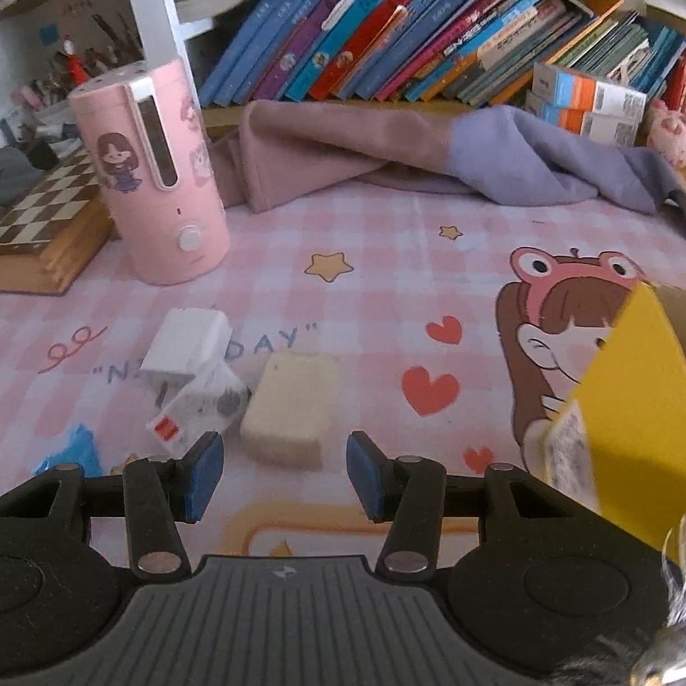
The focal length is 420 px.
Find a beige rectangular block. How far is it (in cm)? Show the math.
Location: (288, 419)
Opposite edges: (276, 463), (304, 355)
Apparent size = √((304 − 276)² + (463 − 355)²) = 112 px
Physical size ≈ 5.8 cm
Distance from the camera = focal length × physical size ÷ apparent size = 420 × 5.8 ÷ 112 = 21.8 cm
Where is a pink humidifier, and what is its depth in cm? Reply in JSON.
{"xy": [138, 117], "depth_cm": 21.8}
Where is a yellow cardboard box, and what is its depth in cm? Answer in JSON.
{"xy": [628, 467], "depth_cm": 10.9}
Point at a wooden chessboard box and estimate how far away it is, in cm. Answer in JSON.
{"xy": [44, 241], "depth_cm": 31.4}
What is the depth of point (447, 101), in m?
0.436
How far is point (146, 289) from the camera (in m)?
0.327
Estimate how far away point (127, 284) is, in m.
0.335
